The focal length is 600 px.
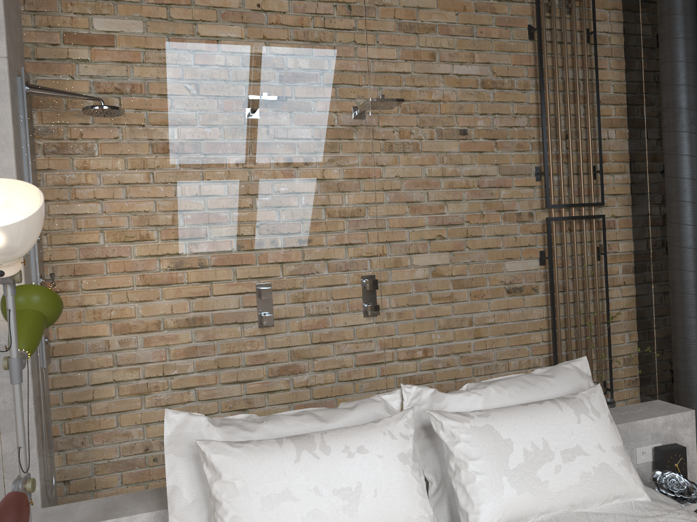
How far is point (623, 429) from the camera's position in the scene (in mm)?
2615

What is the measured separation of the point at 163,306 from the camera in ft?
7.23

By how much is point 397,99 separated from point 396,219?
0.50 metres

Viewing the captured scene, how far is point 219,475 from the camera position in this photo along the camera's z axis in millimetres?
1765

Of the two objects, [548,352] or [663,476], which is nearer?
[663,476]

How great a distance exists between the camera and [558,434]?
2.08 metres

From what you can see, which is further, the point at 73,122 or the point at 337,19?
the point at 337,19

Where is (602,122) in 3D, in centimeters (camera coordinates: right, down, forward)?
(118, -65, 282)

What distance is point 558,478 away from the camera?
6.55 feet

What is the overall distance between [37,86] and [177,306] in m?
0.90

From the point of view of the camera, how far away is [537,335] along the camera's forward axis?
2714 mm

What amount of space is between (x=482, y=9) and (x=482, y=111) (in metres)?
0.44

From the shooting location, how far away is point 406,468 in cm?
189

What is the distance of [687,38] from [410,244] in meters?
2.27

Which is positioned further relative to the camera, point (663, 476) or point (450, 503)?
point (663, 476)

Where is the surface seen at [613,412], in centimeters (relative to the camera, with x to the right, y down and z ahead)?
(122, 70, 278)

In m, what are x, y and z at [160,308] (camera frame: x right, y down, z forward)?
(-0.69, 0.17, 2.20)

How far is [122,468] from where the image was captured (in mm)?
2166

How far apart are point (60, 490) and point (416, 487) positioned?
4.06 feet

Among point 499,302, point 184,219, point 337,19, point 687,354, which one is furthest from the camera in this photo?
point 687,354

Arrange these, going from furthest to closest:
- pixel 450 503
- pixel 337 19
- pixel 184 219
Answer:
pixel 337 19, pixel 184 219, pixel 450 503

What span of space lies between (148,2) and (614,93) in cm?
208

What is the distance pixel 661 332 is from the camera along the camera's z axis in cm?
401
